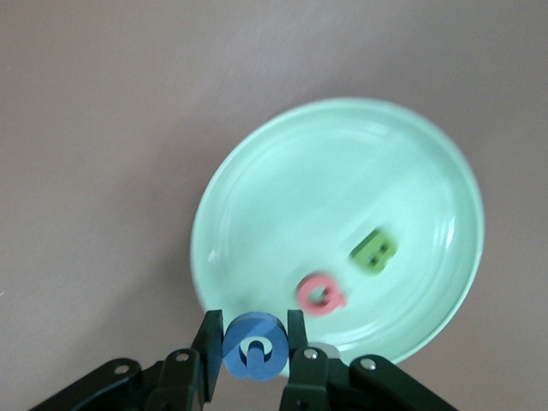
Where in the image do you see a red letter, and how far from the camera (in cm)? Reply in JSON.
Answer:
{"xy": [321, 294], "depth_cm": 25.0}

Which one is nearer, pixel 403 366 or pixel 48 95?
pixel 48 95

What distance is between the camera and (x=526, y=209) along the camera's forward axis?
251 mm

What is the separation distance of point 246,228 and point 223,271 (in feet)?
0.114

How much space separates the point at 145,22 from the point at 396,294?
0.256 m

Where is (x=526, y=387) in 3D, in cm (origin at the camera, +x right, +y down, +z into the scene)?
(22.2, 16.0, 29.2)

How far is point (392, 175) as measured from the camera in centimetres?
23.3

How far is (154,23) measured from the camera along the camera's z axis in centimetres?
20.3

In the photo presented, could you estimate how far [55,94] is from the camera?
20.8 centimetres

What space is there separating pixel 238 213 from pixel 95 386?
144 mm

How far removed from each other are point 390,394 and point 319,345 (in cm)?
17.0

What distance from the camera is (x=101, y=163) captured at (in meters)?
0.221

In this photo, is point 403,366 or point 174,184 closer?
point 174,184

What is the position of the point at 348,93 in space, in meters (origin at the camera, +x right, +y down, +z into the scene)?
(0.049, -0.076, 0.222)

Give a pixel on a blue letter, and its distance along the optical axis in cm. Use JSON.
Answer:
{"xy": [254, 344], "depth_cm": 14.0}

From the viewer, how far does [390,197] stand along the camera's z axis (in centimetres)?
23.8

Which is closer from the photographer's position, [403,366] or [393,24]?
[393,24]

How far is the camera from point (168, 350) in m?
0.258

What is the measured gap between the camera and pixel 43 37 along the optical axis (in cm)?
20.0
